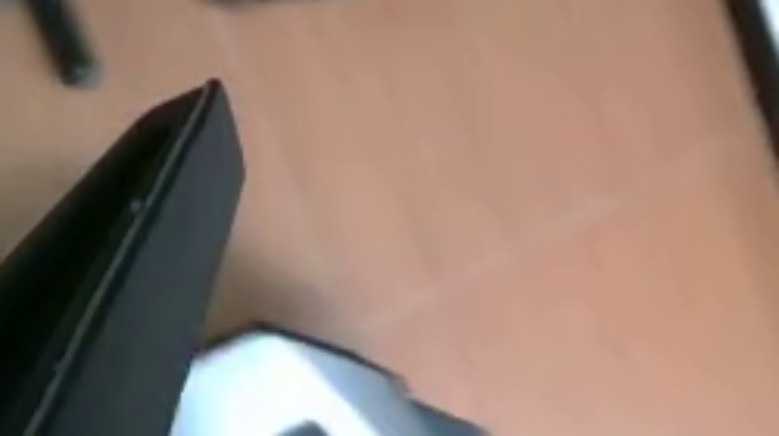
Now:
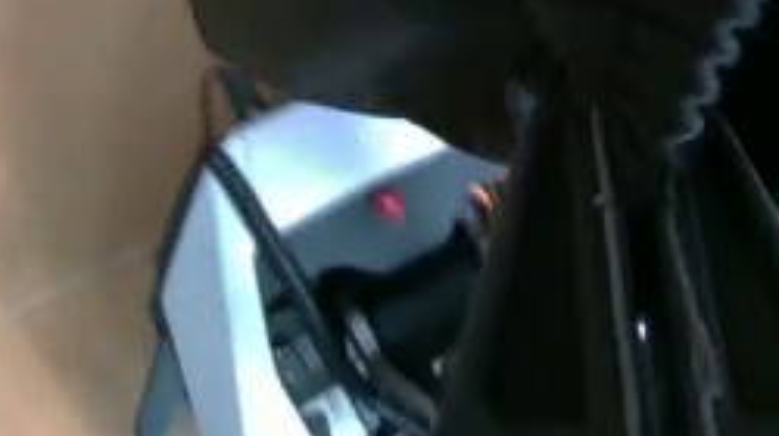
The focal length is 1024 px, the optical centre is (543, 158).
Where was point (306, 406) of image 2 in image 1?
out of view
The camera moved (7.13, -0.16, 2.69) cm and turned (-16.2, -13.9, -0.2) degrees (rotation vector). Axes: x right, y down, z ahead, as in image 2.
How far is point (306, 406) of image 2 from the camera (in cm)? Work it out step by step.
In image 1: out of view, so can't triangulate
Estimated depth ≈ 97.8 cm
